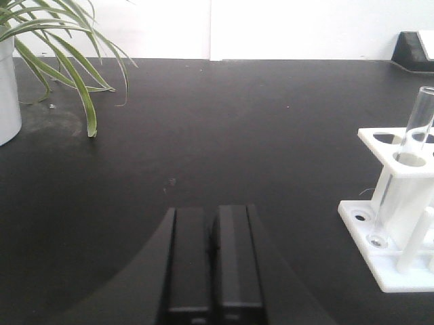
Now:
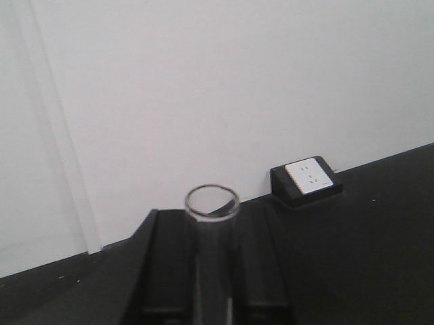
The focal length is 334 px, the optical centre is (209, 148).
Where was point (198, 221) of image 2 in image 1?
moved
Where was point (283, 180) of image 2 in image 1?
[412, 43]
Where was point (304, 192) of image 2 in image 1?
[429, 58]
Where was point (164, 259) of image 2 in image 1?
on the gripper
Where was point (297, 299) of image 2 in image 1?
on the gripper
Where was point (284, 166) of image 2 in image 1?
[417, 31]
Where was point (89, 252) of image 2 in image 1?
[211, 59]
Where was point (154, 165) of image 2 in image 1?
out of view
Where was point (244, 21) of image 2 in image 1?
out of view
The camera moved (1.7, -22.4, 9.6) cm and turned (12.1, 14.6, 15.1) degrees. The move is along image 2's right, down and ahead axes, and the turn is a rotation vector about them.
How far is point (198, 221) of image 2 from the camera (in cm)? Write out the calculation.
In image 1: it moved, so can't triangulate
Depth ≈ 9.3 cm
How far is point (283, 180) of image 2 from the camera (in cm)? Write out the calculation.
In image 1: (412, 43)
Lens distortion: small
Without the rotation = (412, 43) rotated by (-12.1, -14.6, -15.1) degrees = (283, 91)
Shift in y = 91 - 180 = -89 px
Pixels from centre = 91 - 148 = -57 px
Depth = (focal length * move down - pixels from centre * move ahead) / shift = (334 * (-22.4) - (-57) * 9.6) / (-89) = (-7481.6 - (-547.2)) / (-89) = -6934.4 / (-89) = 77.9 cm
